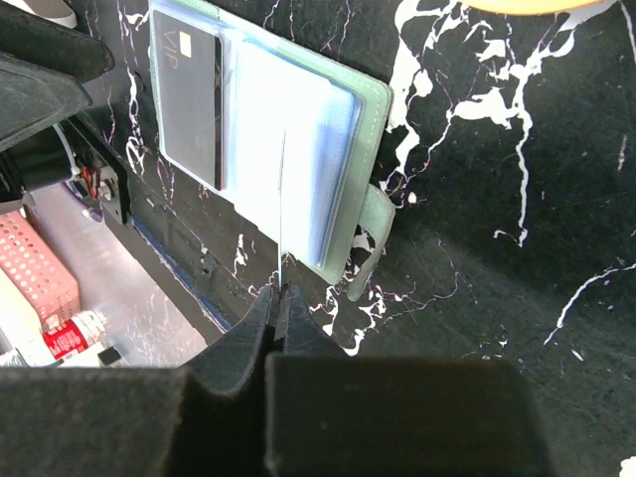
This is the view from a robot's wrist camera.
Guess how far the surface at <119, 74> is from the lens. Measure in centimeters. 30 cm
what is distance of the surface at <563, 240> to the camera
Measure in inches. 5 in
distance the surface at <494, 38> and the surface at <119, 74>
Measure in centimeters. 27 cm
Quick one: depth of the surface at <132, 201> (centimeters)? 40 cm
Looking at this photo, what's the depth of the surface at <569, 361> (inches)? 6 in
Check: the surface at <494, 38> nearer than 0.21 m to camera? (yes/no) yes
